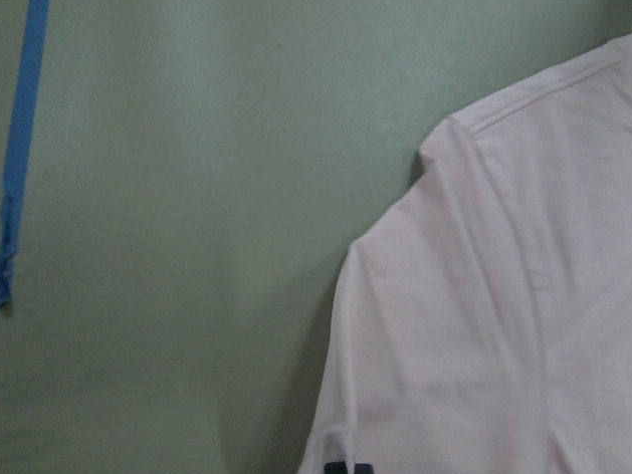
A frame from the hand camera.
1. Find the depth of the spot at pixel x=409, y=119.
approx. 0.256 m
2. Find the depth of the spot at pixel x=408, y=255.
approx. 0.235 m
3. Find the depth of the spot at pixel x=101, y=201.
approx. 0.216 m
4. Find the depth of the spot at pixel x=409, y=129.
approx. 0.254 m
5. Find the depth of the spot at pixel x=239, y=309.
approx. 0.215 m
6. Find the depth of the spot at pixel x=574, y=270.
approx. 0.249 m
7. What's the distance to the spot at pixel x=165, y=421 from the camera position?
approx. 0.198 m
